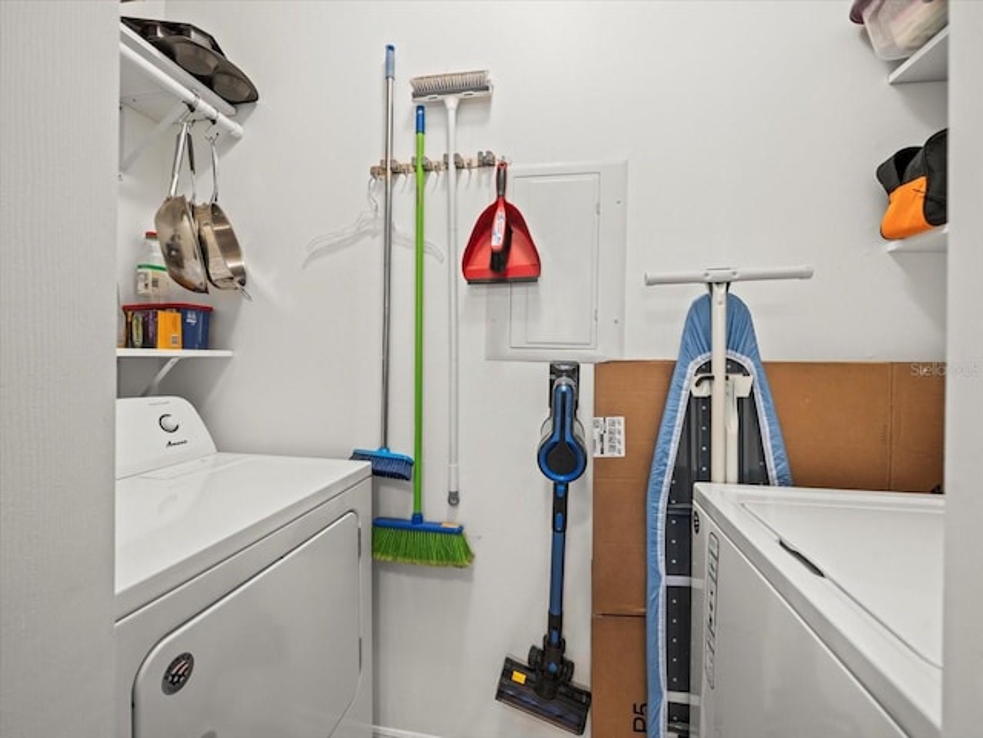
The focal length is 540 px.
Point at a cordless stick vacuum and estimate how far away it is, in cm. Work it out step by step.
Position in the image: (550, 658)
Edges: (547, 720), (565, 364)
Size in the image = sqrt((565 - 547)^2 + (720 - 364)^2) = 356 px
Actual size: about 104.3 cm
Depth = focal length * actual size / size in the image = 540 * 104.3 / 356 = 158.2 cm
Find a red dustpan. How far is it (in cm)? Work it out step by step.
Position in the image: (499, 243)
Edges: (499, 281), (501, 161)
Size in the image = sqrt((501 - 499)^2 + (281 - 161)^2) = 120 px
Actual size: about 33.7 cm
Depth = focal length * actual size / size in the image = 540 * 33.7 / 120 = 151.7 cm
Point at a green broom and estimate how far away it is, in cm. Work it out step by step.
Position in the image: (418, 530)
Edges: (418, 106), (418, 562)
Size in the image = 562 - 106 = 456 px
Actual size: about 141.5 cm
Depth = focal length * actual size / size in the image = 540 * 141.5 / 456 = 167.6 cm
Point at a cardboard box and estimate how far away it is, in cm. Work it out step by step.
Position in the image: (819, 450)
Edges: (595, 591), (939, 364)
Size in the image = sqrt((939 - 595)^2 + (591 - 364)^2) = 412 px
Actual size: about 114.1 cm
Depth = focal length * actual size / size in the image = 540 * 114.1 / 412 = 149.5 cm
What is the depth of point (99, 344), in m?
0.667
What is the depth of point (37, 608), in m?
0.611
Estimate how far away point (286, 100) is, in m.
1.808
